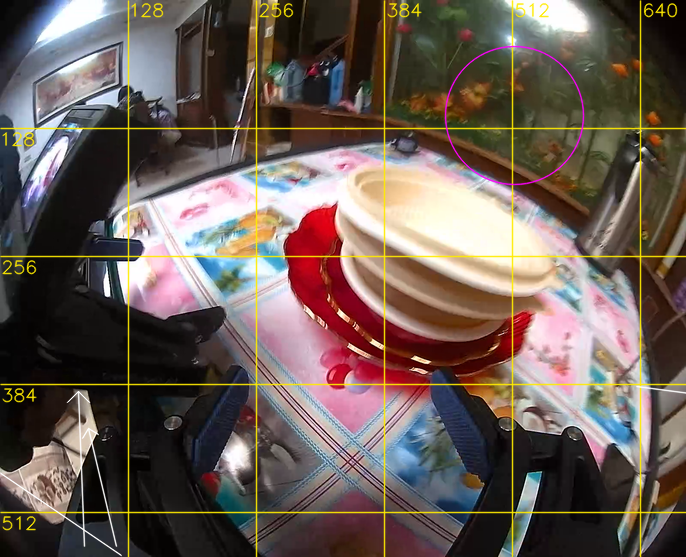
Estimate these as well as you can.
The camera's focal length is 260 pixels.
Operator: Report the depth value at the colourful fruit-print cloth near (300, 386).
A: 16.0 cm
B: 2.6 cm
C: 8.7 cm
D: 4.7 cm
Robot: A
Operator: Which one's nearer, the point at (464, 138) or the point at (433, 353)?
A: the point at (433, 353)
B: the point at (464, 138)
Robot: A
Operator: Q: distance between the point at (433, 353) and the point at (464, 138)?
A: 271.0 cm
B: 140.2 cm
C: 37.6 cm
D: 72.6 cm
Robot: B
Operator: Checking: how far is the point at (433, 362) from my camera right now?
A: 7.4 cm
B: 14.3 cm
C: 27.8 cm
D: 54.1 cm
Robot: B
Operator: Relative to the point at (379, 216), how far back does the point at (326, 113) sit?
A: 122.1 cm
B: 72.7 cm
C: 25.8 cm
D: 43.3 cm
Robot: A
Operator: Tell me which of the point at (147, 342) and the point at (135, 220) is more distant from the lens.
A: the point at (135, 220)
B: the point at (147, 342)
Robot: A
